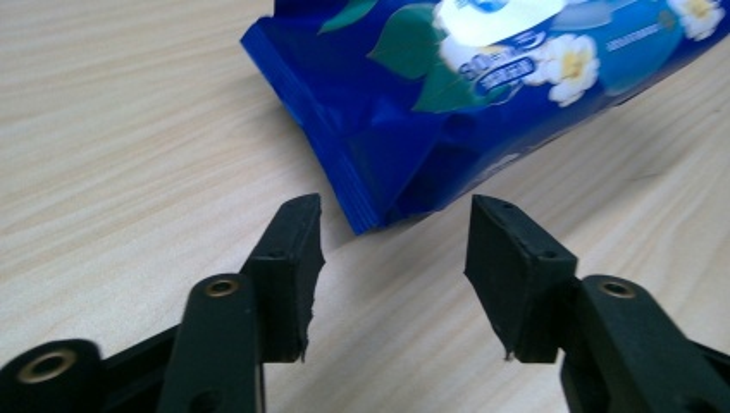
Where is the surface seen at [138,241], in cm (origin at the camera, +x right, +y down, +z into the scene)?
(-9.0, 1.4, 14.8)

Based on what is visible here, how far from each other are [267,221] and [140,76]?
118mm

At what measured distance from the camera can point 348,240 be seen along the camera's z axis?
0.157 metres

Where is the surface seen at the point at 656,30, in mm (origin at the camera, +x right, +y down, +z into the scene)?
(105, -63, 133)

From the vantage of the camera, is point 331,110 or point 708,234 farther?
point 708,234

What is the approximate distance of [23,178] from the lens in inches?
6.27

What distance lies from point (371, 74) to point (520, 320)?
94 millimetres

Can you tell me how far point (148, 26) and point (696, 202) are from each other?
0.319 m

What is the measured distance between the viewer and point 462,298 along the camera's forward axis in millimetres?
147

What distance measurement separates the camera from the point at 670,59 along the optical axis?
14.1cm

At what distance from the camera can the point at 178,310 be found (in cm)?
13.5

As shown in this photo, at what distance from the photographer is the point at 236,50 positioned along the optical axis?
0.719 feet

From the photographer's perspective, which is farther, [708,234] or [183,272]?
[708,234]

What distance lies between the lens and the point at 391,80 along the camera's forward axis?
12.5 cm

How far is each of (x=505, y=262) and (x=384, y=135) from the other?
0.061 m

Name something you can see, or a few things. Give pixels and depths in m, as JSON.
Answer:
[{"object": "glossy blue wet-wipe packet", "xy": [448, 95], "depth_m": 0.113}]

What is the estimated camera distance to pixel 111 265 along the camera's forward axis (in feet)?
0.465
